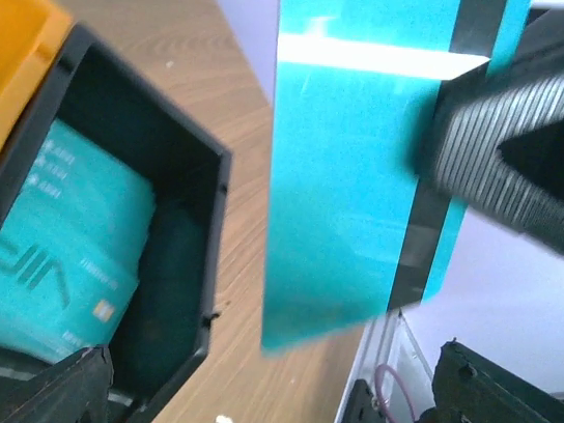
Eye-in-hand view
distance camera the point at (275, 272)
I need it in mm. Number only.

97

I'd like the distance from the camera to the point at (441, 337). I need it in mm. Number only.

663

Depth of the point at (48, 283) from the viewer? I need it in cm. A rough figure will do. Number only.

21

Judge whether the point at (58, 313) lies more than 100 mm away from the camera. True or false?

True

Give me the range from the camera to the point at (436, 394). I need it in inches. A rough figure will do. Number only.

4

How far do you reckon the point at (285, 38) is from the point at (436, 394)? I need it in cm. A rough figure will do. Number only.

8

